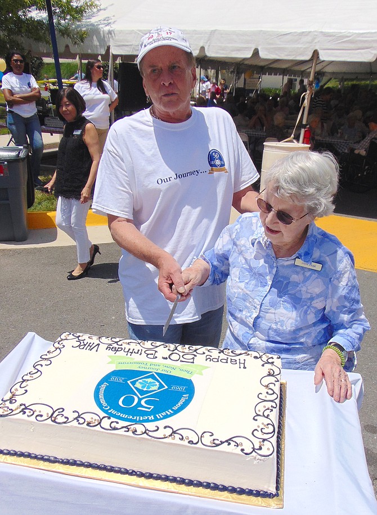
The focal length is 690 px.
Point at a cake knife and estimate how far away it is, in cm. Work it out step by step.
Pixel: (171, 314)
Edge pixels: (162, 335), (179, 293)
Size in the image = sqrt((179 - 162)**2 + (335 - 293)**2) = 45 px
True size ~ 11.9 cm
Distance = focal length * true size / size in the image = 690 * 11.9 / 45 = 182.5 cm
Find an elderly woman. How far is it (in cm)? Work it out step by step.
Pixel: (290, 275)
Edge pixels: (273, 165), (336, 400)
Size in the image = sqrt((336 - 273)**2 + (400 - 165)**2) = 243 px
True size ~ 66.7 cm
Distance = focal length * true size / size in the image = 690 * 66.7 / 243 = 189.4 cm
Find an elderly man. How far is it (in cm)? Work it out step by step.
Pixel: (171, 193)
Edge pixels: (169, 342), (174, 29)
Size in the image = sqrt((174 - 169)**2 + (342 - 29)**2) = 313 px
True size ~ 92.0 cm
Distance = focal length * true size / size in the image = 690 * 92.0 / 313 = 202.8 cm
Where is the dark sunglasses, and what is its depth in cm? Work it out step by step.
Pixel: (278, 213)
Edge pixels: (256, 201), (296, 221)
Size in the image = sqrt((296 - 256)**2 + (221 - 201)**2) = 45 px
True size ~ 12.0 cm
Distance = focal length * true size / size in the image = 690 * 12.0 / 45 = 184.0 cm
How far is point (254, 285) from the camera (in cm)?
192.7
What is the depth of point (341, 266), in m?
1.867
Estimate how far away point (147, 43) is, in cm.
191.8
